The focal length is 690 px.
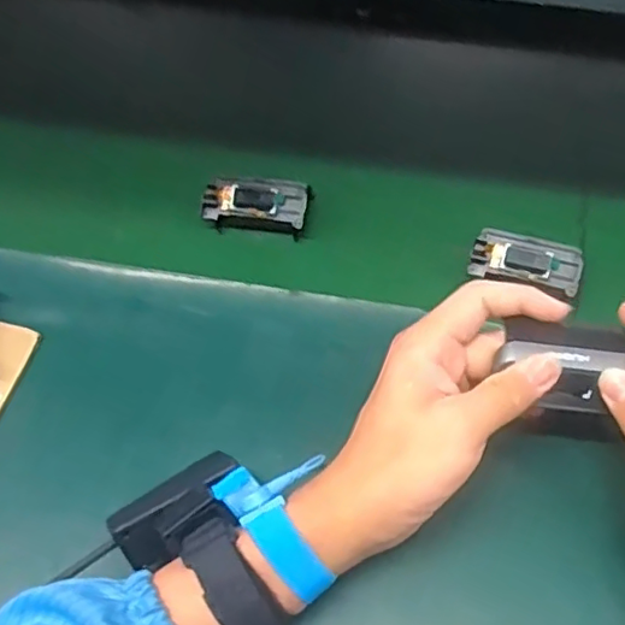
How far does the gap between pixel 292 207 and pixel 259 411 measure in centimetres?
15.0

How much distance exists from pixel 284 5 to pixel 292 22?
16mm

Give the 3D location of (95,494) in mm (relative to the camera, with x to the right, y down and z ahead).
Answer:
(-127, 109, 413)

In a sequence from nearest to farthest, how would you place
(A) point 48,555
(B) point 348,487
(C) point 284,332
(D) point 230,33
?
(B) point 348,487 < (A) point 48,555 < (C) point 284,332 < (D) point 230,33

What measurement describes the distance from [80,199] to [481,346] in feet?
1.58

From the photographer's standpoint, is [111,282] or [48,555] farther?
[111,282]

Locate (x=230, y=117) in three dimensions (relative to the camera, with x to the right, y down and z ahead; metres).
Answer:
(-0.079, -0.192, 0.761)

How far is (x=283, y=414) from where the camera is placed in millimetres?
424

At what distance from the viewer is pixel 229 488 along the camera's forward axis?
1.106 ft

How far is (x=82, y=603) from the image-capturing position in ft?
0.97

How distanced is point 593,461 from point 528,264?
0.14 m

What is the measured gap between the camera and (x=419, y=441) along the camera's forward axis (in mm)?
318

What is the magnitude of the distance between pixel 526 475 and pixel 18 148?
0.53m

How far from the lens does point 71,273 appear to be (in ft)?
1.58

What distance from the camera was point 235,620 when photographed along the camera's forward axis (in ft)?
1.00

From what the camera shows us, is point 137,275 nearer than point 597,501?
No

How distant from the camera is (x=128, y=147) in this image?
2.411ft

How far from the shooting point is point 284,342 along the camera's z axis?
44.3 centimetres

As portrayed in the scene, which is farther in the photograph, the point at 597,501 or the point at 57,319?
the point at 57,319

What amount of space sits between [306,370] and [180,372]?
0.08 meters

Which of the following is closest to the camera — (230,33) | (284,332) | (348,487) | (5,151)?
(348,487)

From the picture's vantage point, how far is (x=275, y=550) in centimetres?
31.9

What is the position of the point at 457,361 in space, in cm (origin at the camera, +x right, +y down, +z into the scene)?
(7.4, 2.6, 34.9)
